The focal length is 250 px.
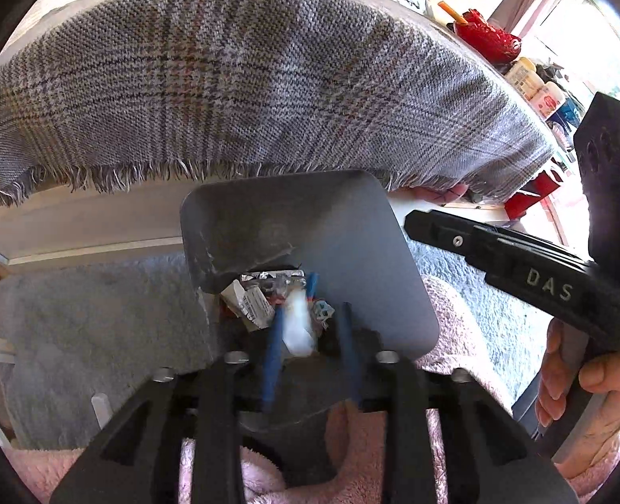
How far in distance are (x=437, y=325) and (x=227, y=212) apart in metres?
0.21

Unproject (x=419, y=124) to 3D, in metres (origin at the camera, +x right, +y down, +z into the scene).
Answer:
(0.096, -0.112, 0.181)

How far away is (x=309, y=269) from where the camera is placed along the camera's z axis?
0.39m

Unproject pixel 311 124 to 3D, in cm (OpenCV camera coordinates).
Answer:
(0.1, -9.5, 16.6)

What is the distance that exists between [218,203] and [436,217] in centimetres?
15.3

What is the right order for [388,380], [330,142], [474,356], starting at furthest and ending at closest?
[474,356] → [330,142] → [388,380]

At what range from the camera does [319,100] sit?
0.477 ft

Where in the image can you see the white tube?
(298, 329)

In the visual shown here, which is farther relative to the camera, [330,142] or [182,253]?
[182,253]

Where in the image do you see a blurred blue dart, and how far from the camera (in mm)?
(312, 283), 390 mm

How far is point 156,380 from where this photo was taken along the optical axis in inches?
2.44

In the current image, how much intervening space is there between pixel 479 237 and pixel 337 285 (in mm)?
256

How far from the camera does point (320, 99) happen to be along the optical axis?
0.473ft

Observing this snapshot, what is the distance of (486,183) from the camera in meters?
0.32

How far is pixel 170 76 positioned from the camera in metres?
0.10

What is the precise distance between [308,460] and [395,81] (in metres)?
0.50

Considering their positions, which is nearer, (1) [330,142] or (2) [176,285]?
(1) [330,142]

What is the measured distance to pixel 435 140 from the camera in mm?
204

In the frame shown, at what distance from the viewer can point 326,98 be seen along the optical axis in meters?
0.14

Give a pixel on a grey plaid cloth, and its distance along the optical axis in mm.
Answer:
(273, 91), 130 mm
